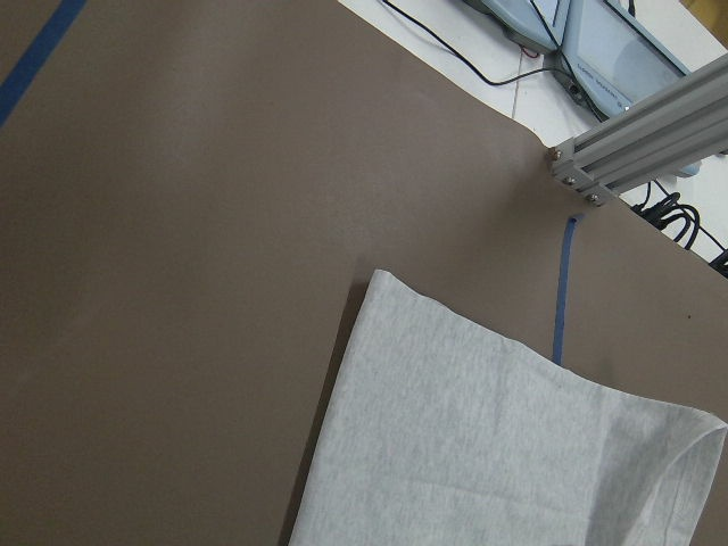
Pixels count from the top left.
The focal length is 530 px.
<question>What distance separates point (x=357, y=341) from the camera?</question>
<answer>32.7cm</answer>
<question>Estimate the camera's range to point (x=127, y=259).</question>
<answer>27.3cm</answer>
<question>What's the as-the-crow-flies distance from point (x=696, y=30) to point (x=204, y=59)?</question>
<answer>107.8cm</answer>
<question>How far is point (x=696, y=30) from me, looking through this camera?</question>
<answer>102.4cm</answer>
<question>Give the depth of point (x=645, y=395) relative to the camera.</question>
<answer>46.7cm</answer>
<question>Which one is more in the foreground, point (x=313, y=514) or point (x=204, y=59)?</question>
<answer>point (x=313, y=514)</answer>
